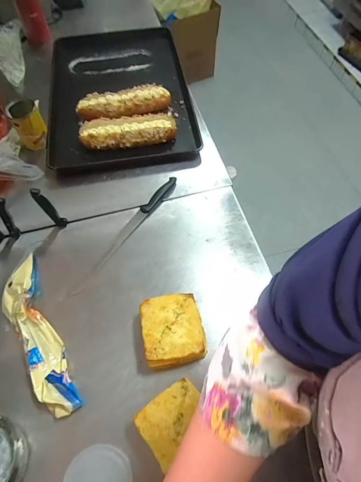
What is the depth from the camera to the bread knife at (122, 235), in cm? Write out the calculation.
Edge pixels: (176, 178), (69, 295)
Actual size across the line of sight ~ 39.4 cm
Apparent size = sqrt((176 - 69)**2 + (295 - 178)**2) = 159 px
Focal length ~ 310 px
Depth = focal length * actual size / apparent size = 310 * 39.4 / 159 = 76.8 cm
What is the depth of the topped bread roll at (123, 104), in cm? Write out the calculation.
Edge pixels: (75, 110), (171, 95)
Actual size across the line of sight ~ 29.5 cm
Apparent size = sqrt((171 - 75)**2 + (110 - 95)**2) = 97 px
Depth = focal length * actual size / apparent size = 310 * 29.5 / 97 = 94.3 cm
